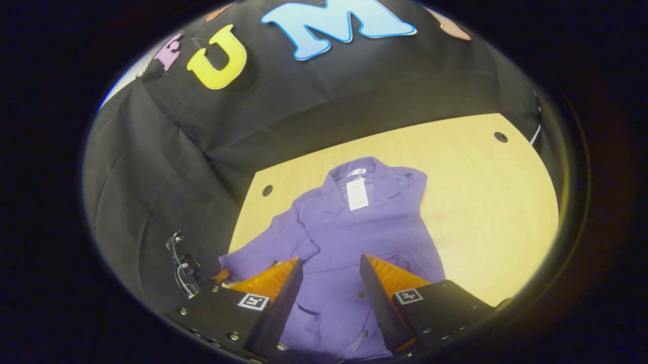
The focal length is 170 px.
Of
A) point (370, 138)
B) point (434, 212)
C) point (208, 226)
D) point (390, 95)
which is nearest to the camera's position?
point (434, 212)

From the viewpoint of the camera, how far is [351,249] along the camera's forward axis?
312 millimetres

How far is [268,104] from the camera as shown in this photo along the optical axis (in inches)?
18.75

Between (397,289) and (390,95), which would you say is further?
(390,95)

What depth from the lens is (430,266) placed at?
0.681 ft

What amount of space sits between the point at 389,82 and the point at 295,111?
323 millimetres

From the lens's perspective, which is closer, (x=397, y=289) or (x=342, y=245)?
(x=397, y=289)

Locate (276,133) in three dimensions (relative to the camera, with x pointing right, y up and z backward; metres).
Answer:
(-0.191, 0.236, -0.586)

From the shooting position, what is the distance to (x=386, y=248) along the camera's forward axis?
0.273m

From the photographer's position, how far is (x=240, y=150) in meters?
0.695

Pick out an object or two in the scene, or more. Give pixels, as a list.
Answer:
- yellow table (481,192)

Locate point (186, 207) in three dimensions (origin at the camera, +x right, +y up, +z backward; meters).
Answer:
(-0.822, -0.140, -0.696)

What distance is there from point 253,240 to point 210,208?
24.58 inches

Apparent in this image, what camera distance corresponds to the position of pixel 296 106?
47.4 cm

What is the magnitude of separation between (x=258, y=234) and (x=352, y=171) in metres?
0.386

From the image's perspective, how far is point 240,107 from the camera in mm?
487

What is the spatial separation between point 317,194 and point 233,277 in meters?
0.412

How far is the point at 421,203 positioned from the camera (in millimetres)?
314
